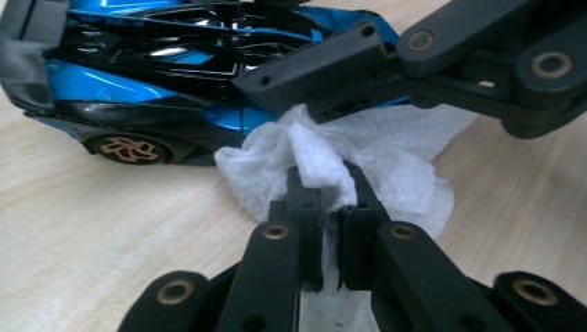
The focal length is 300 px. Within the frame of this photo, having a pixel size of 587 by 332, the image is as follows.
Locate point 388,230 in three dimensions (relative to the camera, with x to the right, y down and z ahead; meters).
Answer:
(0.020, 0.013, 0.063)

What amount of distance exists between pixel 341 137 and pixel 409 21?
0.13m

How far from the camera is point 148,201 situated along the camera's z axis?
0.336 feet

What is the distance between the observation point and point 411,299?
50 mm

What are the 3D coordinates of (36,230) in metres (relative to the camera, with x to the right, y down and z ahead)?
(-0.079, 0.020, 0.091)

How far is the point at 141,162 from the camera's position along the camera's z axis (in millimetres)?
104

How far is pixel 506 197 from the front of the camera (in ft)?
0.47

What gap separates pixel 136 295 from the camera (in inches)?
3.58

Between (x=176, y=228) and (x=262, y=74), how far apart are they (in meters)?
0.06

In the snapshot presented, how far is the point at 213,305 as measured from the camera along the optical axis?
56 millimetres

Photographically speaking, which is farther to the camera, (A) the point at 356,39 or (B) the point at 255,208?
(B) the point at 255,208

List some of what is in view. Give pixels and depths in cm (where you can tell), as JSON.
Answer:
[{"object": "car", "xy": [159, 76], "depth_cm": 9.2}, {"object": "crumpled white wipe", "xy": [360, 162]}]

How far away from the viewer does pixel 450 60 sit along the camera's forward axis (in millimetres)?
62

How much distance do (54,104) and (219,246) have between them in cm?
6.2

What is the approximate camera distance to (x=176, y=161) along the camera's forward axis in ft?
0.35

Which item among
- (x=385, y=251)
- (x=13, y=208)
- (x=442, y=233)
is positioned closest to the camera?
(x=385, y=251)

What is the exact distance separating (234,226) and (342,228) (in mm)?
49

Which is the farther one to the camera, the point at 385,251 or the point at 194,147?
the point at 194,147
